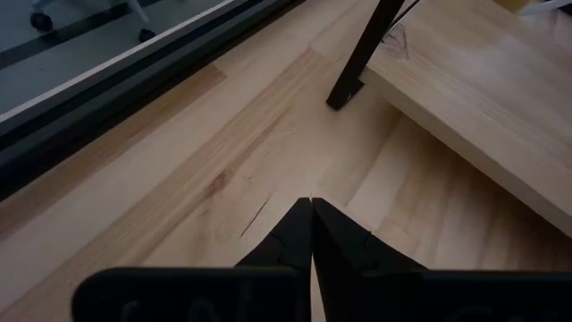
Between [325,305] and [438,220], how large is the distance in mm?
132

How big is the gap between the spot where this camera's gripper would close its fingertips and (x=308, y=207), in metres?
0.016

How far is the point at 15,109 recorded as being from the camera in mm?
146

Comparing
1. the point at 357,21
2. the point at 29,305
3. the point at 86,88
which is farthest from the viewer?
the point at 357,21

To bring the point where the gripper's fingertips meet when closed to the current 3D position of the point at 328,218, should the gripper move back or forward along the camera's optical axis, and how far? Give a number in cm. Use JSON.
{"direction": "back", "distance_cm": 2.5}

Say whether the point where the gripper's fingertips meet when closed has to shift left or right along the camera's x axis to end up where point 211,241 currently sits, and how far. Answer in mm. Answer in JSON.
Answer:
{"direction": "left", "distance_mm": 48}

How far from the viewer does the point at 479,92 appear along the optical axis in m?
0.194

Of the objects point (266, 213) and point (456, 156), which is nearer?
point (266, 213)

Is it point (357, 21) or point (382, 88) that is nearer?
point (382, 88)

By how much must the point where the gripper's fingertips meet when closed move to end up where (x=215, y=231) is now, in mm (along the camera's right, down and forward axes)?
(-47, 15, 37)

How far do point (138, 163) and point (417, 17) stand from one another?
0.221m

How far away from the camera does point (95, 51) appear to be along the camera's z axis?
180 millimetres

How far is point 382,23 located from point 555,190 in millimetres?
141

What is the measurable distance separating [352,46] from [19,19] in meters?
0.234

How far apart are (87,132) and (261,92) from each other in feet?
0.347

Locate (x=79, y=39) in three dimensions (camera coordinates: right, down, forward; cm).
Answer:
(-13.3, -7.9, 18.2)

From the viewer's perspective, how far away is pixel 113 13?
0.650ft

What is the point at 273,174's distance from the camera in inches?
6.71

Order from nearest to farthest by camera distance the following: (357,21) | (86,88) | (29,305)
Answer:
(29,305) → (86,88) → (357,21)

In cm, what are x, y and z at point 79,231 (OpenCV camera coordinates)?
(-9.6, 3.1, 13.2)

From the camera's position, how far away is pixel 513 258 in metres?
0.184

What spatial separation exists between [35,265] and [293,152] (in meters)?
0.136

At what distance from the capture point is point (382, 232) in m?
0.170

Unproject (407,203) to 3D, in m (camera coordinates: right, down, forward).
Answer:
(0.076, 0.025, 0.184)

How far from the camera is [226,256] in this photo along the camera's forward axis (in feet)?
0.467

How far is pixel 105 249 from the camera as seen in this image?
0.131 m

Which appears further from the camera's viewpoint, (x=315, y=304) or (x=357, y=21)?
(x=357, y=21)
